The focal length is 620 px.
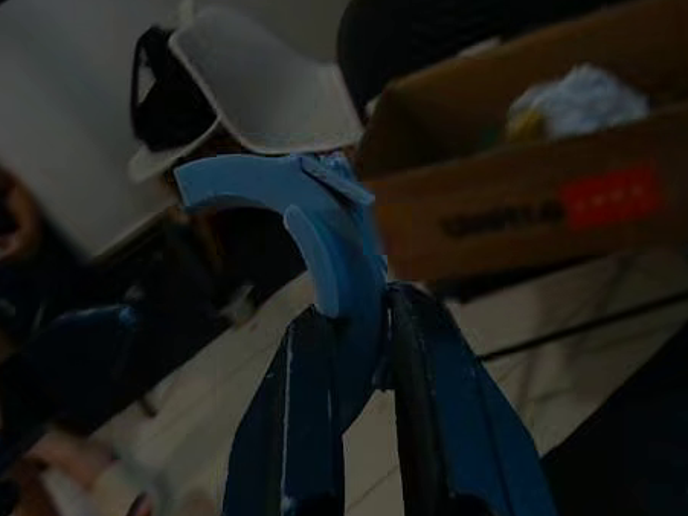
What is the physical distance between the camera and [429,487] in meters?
0.07

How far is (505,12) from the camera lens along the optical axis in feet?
2.98

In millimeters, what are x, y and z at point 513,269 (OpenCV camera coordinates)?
(201, 12, 758)

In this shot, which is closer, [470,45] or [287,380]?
[287,380]

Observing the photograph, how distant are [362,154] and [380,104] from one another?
0.12m

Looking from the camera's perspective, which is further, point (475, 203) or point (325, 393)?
point (475, 203)

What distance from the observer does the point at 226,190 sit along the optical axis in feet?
0.39

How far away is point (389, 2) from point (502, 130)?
0.848ft

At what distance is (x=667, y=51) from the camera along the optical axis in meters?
0.82

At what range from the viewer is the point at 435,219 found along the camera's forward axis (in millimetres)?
730

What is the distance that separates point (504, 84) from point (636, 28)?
0.18 meters

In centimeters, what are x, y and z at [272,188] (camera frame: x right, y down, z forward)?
(-1.3, -1.3, 11.0)

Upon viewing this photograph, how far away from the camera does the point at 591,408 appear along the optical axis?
1012 millimetres

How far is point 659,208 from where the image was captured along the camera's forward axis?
0.66 meters

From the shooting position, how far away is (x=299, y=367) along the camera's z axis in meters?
0.08

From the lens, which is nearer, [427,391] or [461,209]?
[427,391]

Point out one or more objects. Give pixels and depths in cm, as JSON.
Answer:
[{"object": "scrap", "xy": [301, 208], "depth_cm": 10.6}]

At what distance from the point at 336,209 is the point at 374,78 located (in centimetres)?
88.4
